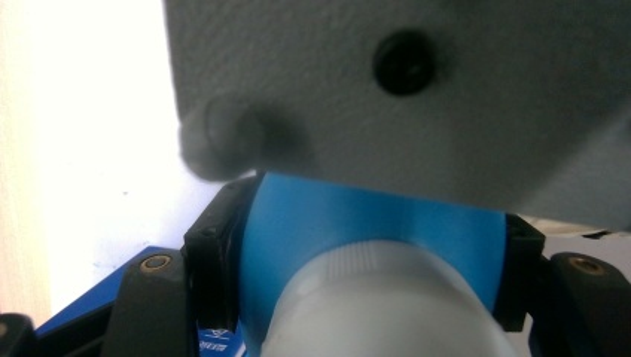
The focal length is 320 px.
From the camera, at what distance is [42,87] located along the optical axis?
0.322 m

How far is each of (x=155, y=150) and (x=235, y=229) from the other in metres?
0.295

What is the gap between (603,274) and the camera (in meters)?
0.064

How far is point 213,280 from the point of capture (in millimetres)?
74

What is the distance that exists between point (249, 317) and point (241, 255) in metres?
0.015

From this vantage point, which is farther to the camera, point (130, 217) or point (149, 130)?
point (130, 217)

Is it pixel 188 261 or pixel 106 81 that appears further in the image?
pixel 106 81

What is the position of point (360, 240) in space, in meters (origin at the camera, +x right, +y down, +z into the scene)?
(0.009, 0.013, 0.067)

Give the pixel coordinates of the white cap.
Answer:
(387, 305)

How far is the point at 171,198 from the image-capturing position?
0.347 meters

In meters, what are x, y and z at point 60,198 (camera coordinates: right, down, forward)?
(-0.282, 0.021, 0.353)

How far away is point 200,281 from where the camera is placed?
7.5 centimetres

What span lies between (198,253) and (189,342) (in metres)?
0.025

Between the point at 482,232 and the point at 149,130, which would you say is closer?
the point at 482,232

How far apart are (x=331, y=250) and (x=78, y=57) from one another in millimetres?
365

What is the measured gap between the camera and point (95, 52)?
31.1 cm

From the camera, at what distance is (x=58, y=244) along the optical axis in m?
0.369

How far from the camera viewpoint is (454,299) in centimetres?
5.2
